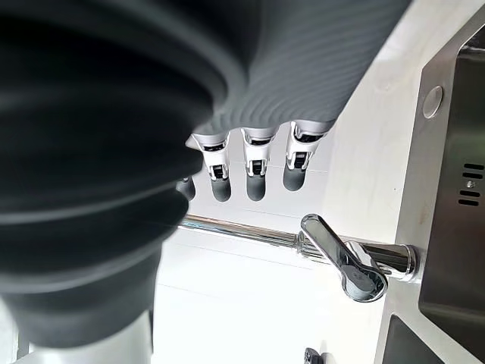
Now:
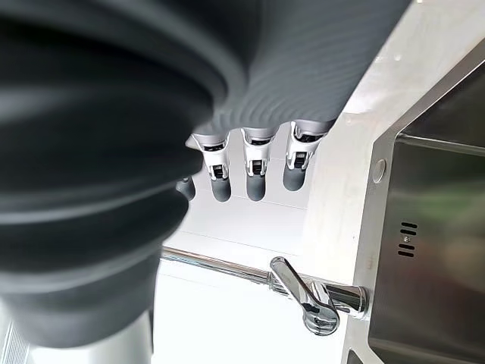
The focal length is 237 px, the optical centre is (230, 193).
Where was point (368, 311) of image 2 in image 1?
[419, 272]
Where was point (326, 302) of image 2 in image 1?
[369, 263]
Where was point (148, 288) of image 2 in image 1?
on the gripper
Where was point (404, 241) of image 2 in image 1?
[467, 187]
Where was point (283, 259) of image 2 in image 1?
[316, 217]
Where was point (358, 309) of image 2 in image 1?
[406, 271]
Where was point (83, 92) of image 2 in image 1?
on the gripper
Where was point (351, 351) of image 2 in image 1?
[394, 316]
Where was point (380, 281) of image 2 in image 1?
[435, 237]
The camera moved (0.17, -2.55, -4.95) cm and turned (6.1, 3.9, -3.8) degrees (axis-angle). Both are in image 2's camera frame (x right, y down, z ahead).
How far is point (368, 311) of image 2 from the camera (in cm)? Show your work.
In image 1: (419, 272)
Lens distortion: small
With the camera's turn undone = (419, 272) rotated by (-6.1, -3.9, 3.8) degrees = (395, 308)
Parallax in x = 395 - 368 = 27 px
Pixels from centre = 395 - 230 = 165 px
Depth = (focal length * move right - pixels from centre * move ahead) / parallax = (237 * 0.17 - 165 * (-4.95)) / 27 = (40.29 - (-816.75)) / 27 = 857.04 / 27 = 31.7 cm
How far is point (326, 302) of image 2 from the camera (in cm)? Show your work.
In image 1: (369, 263)
Lens distortion: small
With the camera's turn undone = (369, 263) rotated by (-6.1, -3.9, 3.8) degrees = (347, 297)
Parallax in x = 347 - 326 = 21 px
Pixels from centre = 347 - 230 = 117 px
Depth = (focal length * move right - pixels from centre * move ahead) / parallax = (237 * 0.17 - 117 * (-4.95)) / 21 = (40.29 - (-579.15)) / 21 = 619.44 / 21 = 29.5 cm
